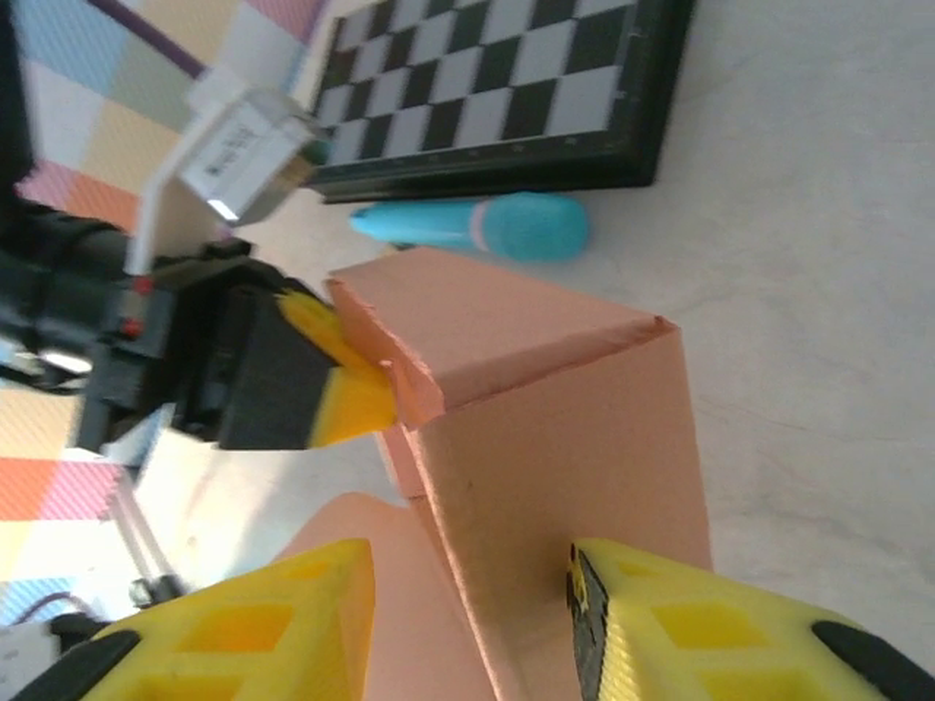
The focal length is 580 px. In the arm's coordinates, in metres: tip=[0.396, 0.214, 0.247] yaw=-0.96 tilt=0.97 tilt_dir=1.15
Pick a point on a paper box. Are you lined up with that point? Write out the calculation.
Paper box: at (563, 454)
Where the gripper would land if it went straight down: (476, 568)
Gap right in the image: about 0.014 m
Gap up in the image: about 0.018 m
Image right, in the arm's axes = (cos(yaw), sin(yaw)) = (cos(-0.96), sin(-0.96)) = (0.574, -0.819)
Image up, in the arm's axes = (-sin(yaw), cos(yaw)) = (0.819, 0.574)
Move = gap right * image right + gap up * image up = 0.014 * (0.574, -0.819) + 0.018 * (0.819, 0.574) = (0.023, -0.001) m
Goal = tip + move = (0.396, 0.214) + (0.023, -0.001) = (0.419, 0.213) m
Distance to move = sqrt(0.023^2 + (-0.001)^2) = 0.023 m
Lined up (within 0.02 m)? 0.023 >= 0.02, so no
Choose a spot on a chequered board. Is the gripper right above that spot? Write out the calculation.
Chequered board: at (497, 88)
Where the gripper would land if it went straight down: (476, 568)
Gap right in the image: about -0.112 m (measured in the arm's xy plane; from this camera angle, the point appears right of the landing spot)
Gap up in the image: about 0.305 m
Image right, in the arm's axes = (cos(yaw), sin(yaw)) = (cos(-0.96), sin(-0.96)) = (0.574, -0.819)
Image up, in the arm's axes = (-sin(yaw), cos(yaw)) = (0.819, 0.574)
Move = gap right * image right + gap up * image up = -0.112 * (0.574, -0.819) + 0.305 * (0.819, 0.574) = (0.186, 0.267) m
Goal = tip + move = (0.396, 0.214) + (0.186, 0.267) = (0.582, 0.481) m
Distance to move = sqrt(0.186^2 + 0.267^2) = 0.325 m
Lined up (within 0.02 m)? 0.325 >= 0.02, so no
